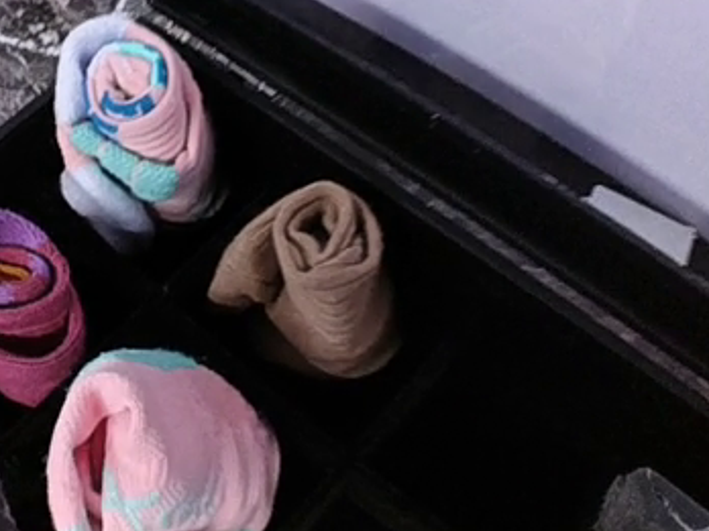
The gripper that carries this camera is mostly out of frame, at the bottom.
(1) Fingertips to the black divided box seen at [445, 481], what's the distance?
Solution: 5.3 inches
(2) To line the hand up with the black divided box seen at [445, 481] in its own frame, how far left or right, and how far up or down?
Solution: 1.7 inches to the right / 3.7 inches down
